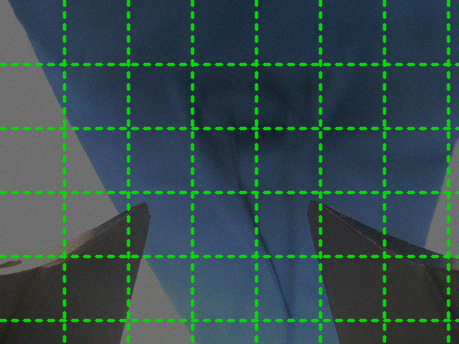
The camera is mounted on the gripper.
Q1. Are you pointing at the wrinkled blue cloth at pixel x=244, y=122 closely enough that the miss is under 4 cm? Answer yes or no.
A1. Yes

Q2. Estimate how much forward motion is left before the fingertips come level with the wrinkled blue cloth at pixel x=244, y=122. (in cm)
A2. Roughly 5.0 cm

